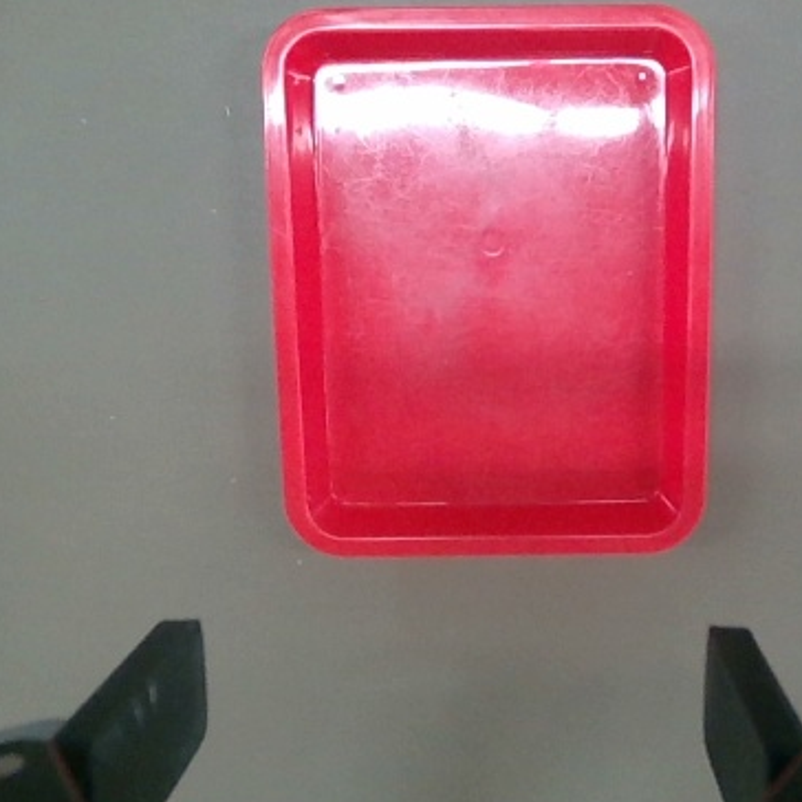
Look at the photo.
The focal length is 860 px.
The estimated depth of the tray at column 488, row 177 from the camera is 54 cm.
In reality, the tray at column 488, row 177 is 27 cm wide.
